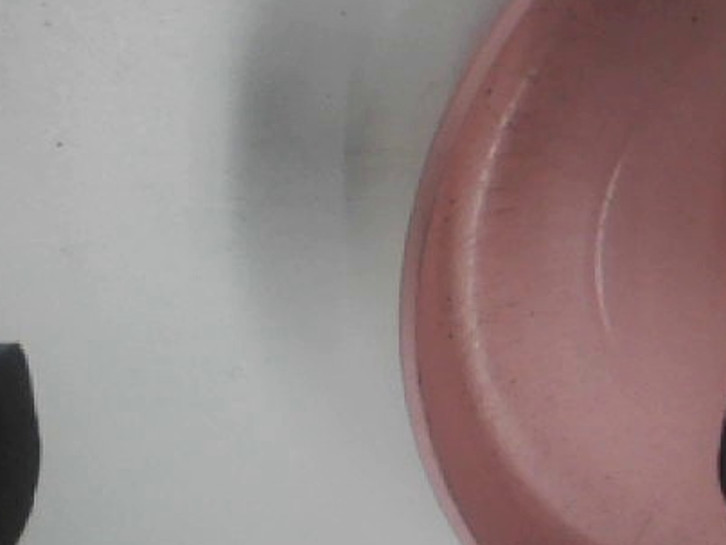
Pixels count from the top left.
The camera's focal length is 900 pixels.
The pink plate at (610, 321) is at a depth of 197 mm.
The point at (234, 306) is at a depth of 201 mm.
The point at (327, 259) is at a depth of 197 mm.
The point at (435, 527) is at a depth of 220 mm.
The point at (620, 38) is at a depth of 170 mm.
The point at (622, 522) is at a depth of 213 mm.
